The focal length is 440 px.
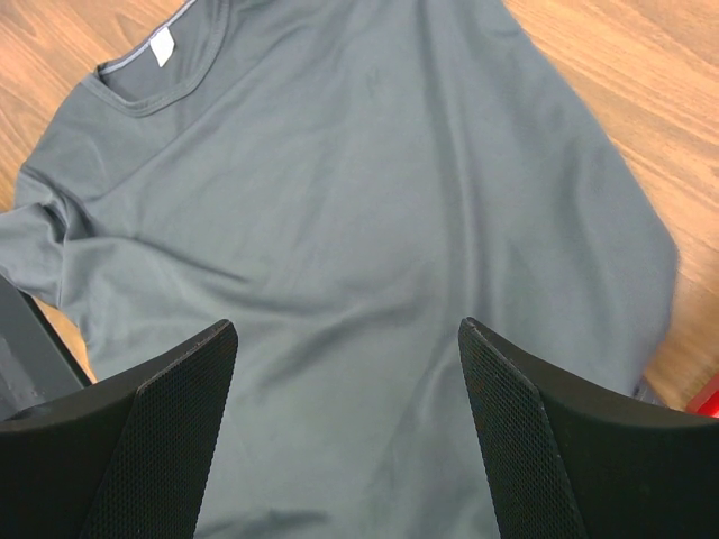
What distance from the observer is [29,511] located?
0.061 m

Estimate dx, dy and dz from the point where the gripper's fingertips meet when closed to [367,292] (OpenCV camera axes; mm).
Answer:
(10, -6, 148)

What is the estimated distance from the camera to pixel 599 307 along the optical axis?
252 mm

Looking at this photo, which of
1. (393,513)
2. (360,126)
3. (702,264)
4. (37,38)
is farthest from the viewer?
(37,38)

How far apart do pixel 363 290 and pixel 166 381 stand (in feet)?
0.675

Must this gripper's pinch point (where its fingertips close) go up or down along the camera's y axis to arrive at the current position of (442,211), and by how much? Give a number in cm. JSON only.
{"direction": "up", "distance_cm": 5.9}

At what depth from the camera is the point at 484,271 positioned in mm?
274

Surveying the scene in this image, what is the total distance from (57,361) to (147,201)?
0.163 meters

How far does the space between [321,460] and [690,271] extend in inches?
9.84

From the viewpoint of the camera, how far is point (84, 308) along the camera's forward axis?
0.379 metres

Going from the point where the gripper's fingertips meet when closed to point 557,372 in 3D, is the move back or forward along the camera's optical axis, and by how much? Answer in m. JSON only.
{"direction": "back", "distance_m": 0.052}

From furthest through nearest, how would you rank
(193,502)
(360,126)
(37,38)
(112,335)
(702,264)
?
(37,38) > (112,335) > (360,126) > (702,264) > (193,502)

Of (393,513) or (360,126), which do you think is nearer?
(393,513)

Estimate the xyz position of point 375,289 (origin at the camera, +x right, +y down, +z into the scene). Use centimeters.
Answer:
(0.9, 1.2, 29.6)

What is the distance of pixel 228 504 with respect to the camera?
12.38 inches

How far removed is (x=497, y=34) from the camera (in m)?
0.287

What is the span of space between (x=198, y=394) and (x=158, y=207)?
0.291m

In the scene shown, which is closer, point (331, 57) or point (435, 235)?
point (435, 235)

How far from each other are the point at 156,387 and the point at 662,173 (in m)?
0.277

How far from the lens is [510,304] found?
26.7cm

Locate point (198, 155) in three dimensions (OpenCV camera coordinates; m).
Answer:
(-0.133, -0.094, 0.355)

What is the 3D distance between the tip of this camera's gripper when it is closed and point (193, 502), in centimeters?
6.6

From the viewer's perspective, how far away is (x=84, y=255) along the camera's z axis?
38.5 cm

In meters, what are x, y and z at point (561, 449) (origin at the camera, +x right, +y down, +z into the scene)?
(0.034, 0.030, 0.074)

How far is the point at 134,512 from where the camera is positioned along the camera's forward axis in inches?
3.30

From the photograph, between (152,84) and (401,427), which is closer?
(401,427)

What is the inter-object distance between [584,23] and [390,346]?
0.237 metres
